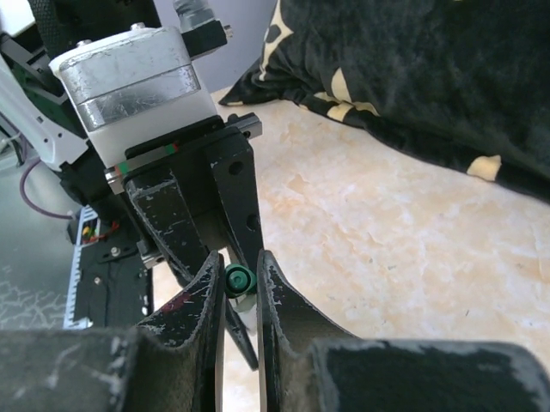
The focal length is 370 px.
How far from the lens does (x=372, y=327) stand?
41.8 cm

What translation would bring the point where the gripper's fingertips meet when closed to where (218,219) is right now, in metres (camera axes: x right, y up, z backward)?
(-0.019, 0.014, -0.061)

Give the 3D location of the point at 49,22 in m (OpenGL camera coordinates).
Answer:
(-0.111, 0.090, -0.175)

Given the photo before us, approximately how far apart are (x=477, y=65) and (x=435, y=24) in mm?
69

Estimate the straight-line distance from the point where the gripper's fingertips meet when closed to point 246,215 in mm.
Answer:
43

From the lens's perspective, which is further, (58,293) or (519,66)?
(58,293)

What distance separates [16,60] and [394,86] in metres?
0.44

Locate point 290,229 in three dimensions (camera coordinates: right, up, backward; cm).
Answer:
(2.0, -3.3, -52.4)

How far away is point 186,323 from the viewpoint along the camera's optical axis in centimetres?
7.6

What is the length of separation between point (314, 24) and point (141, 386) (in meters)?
0.60

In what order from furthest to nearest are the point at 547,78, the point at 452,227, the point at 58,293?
1. the point at 58,293
2. the point at 452,227
3. the point at 547,78

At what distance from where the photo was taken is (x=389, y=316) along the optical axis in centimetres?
42.1

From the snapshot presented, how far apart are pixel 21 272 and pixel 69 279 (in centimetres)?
10.5

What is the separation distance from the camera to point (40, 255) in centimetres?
59.7

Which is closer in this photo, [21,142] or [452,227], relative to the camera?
[452,227]

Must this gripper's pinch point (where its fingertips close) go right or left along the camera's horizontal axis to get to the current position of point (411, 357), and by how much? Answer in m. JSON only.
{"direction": "right", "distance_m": 0.025}

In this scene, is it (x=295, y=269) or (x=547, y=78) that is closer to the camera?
(x=547, y=78)

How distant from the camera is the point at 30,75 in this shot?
0.24m

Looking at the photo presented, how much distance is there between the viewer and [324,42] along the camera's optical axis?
1.820 feet

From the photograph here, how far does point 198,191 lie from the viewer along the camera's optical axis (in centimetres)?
19.0

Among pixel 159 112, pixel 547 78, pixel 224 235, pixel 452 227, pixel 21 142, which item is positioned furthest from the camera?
pixel 21 142

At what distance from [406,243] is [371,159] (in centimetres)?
15.2

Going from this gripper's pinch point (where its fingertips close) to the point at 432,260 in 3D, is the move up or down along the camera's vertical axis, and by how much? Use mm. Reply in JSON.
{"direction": "down", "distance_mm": 43}

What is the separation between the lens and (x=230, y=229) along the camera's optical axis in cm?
18.9

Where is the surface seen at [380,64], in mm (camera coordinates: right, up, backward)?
(141, 190, -508)

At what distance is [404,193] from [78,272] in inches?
19.51

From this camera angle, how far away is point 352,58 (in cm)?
53.1
